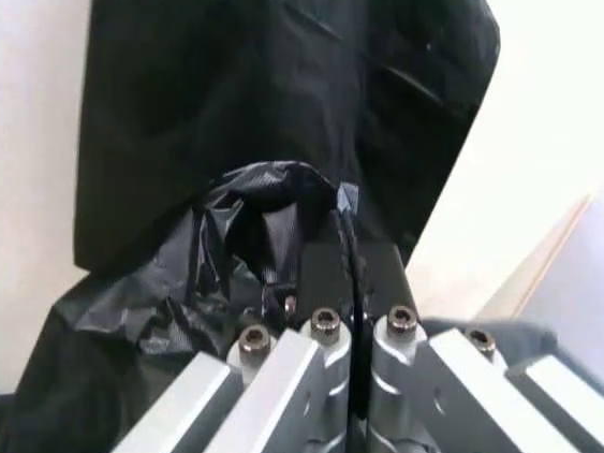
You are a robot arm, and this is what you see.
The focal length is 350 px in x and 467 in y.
Distance of the point at (x=532, y=95) relative to the wall @ (x=569, y=101)? Give it in mm. -> A string stretched from the wall @ (x=569, y=101) to the point at (x=532, y=95) would measure 73 mm.
Out of the wall @ (x=569, y=101) and the point at (x=350, y=75), which is closer in? -> Depth-wise, of the wall @ (x=569, y=101) and the point at (x=350, y=75), the nearer is the point at (x=350, y=75).
From this vantage point, how far off is the point at (x=542, y=161)? Give it in mm. -> From the lens, the point at (x=542, y=161) is about 517 mm away.
Which one is closer up, the point at (x=258, y=72) or the point at (x=4, y=403)? -> Measured from the camera, the closer of the point at (x=258, y=72) and the point at (x=4, y=403) is the point at (x=258, y=72).
